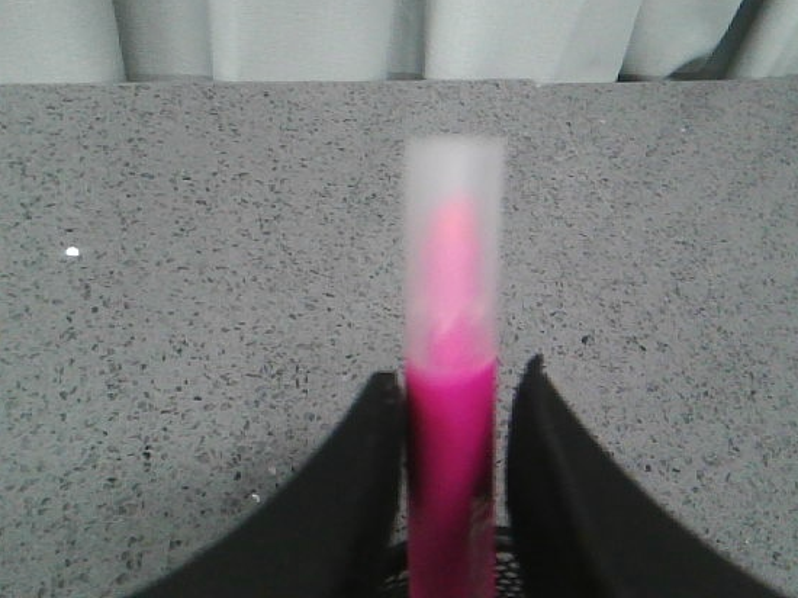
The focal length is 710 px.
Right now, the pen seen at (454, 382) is 1.6 cm from the gripper tips.
